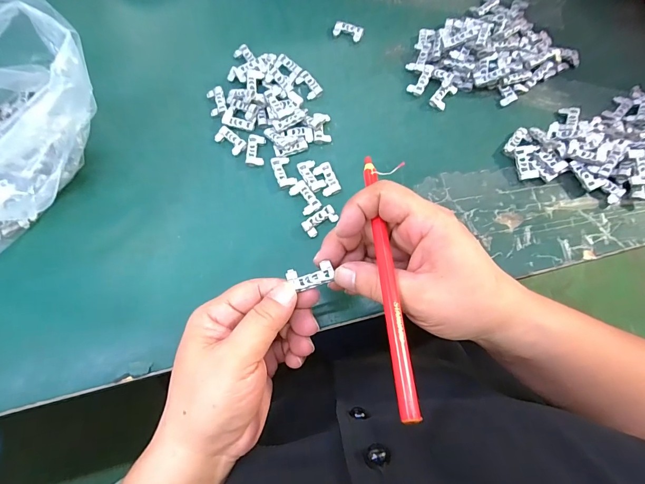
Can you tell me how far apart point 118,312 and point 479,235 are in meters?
0.305

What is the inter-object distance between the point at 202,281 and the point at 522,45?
37.3 cm

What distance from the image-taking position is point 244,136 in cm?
32.7

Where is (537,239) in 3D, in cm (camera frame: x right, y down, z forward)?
(18.0, -0.2, 29.3)

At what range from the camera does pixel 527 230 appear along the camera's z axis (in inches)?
11.63

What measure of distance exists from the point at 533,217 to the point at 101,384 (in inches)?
14.63

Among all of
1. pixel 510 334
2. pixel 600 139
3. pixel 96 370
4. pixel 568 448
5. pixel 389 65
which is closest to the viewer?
pixel 568 448

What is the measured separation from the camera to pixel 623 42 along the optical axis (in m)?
0.361

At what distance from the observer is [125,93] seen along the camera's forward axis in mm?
357

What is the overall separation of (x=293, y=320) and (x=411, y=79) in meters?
0.265

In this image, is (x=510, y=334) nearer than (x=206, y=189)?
Yes

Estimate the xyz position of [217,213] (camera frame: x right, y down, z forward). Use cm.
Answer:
(-9.3, -2.5, 30.8)

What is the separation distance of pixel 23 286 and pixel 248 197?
0.199m

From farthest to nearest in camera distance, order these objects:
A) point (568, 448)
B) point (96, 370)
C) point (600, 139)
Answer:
point (600, 139), point (96, 370), point (568, 448)

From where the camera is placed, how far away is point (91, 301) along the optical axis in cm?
28.6

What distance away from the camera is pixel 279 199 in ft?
1.011

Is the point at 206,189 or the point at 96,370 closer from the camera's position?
the point at 96,370

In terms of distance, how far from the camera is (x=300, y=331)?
0.220 m

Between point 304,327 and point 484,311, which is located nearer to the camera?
point 484,311

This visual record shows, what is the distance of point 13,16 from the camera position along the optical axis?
0.251m

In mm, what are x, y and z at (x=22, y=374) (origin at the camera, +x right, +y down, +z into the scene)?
(-228, 101, 265)

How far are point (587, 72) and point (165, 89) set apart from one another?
422 millimetres

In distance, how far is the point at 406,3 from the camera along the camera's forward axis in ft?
1.244
